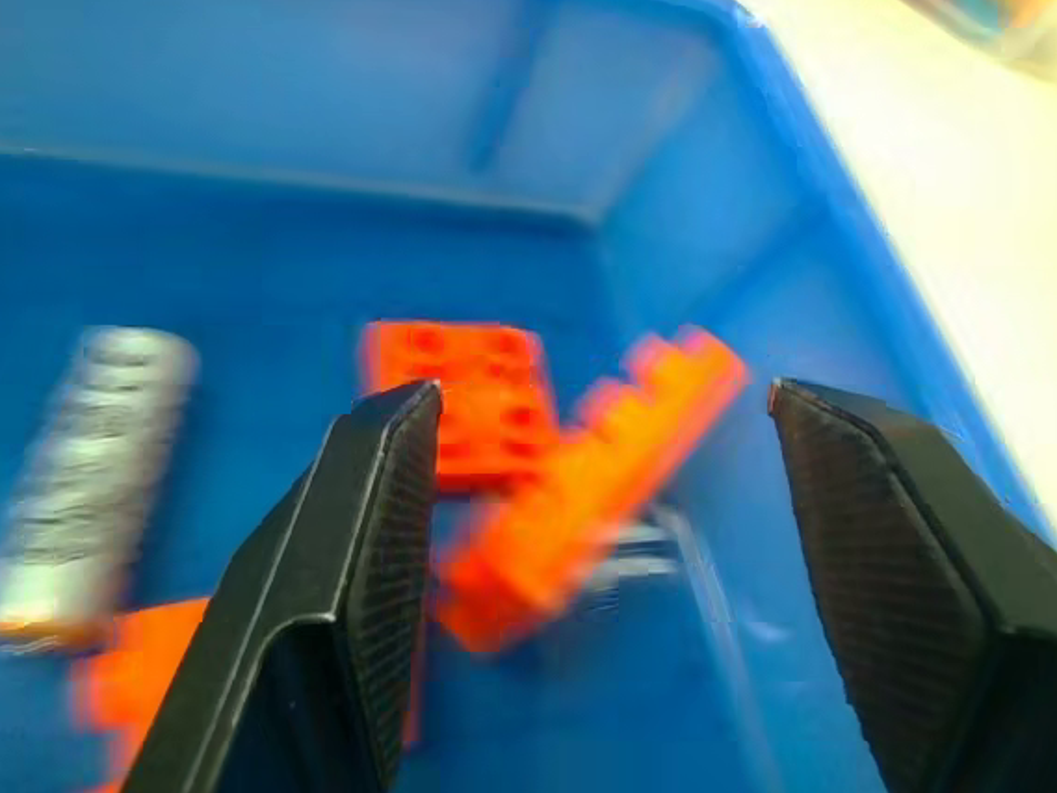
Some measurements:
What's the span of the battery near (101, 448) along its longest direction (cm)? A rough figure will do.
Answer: 5 cm
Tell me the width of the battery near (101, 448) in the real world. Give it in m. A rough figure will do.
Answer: 0.02 m
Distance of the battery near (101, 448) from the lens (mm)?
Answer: 118 mm
